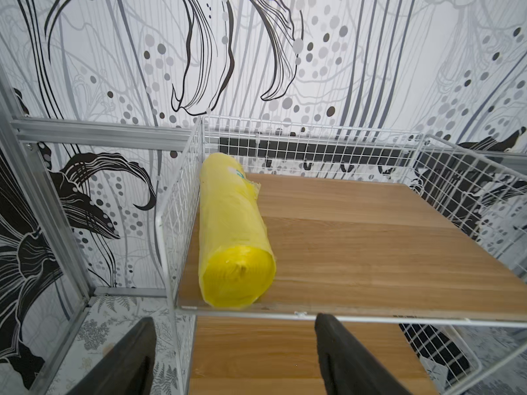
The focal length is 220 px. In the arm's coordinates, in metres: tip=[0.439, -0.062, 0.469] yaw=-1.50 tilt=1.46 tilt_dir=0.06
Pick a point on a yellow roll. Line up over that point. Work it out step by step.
Yellow roll: at (237, 262)
Spot straight below the gripper: (223, 378)
Error right in the image ≈ 0.003 m
Error up in the image ≈ 0.041 m
Image right, in the arm's axes = (cos(yaw), sin(yaw)) = (cos(-1.50), sin(-1.50)) = (0.071, -0.997)
Image up, in the arm's axes = (-sin(yaw), cos(yaw)) = (0.997, 0.071)
Move = error right × image right + error up × image up = 0.003 × (0.071, -0.997) + 0.041 × (0.997, 0.071) = (0.041, 0.000) m
New position = tip + move = (0.439, -0.062) + (0.041, 0.000) = (0.480, -0.062) m
Length of the move = √(0.041² + 0.000²) = 0.041 m
Lined up to begin with (within 0.02 m)? 0.041 ≥ 0.02, so no
